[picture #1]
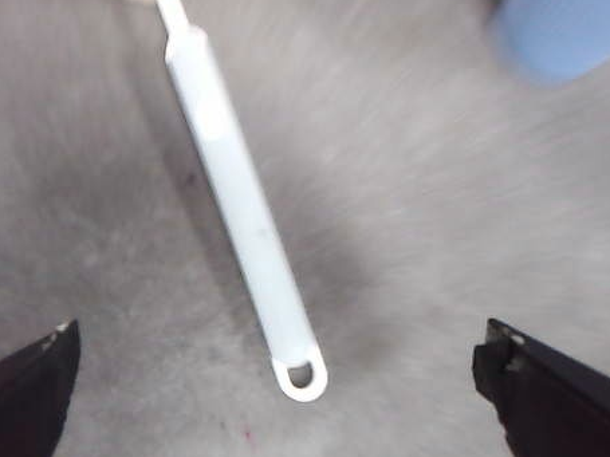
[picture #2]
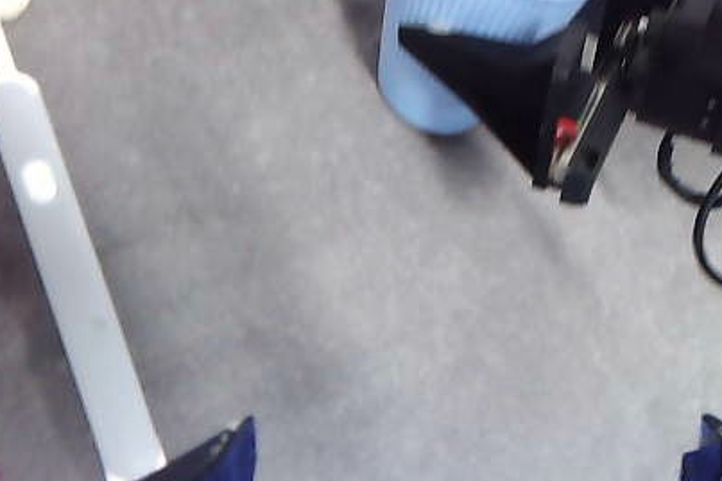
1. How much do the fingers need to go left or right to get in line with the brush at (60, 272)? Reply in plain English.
It's 6.0 in to the left.
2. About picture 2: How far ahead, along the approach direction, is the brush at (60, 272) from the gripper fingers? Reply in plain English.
6.8 in forward.
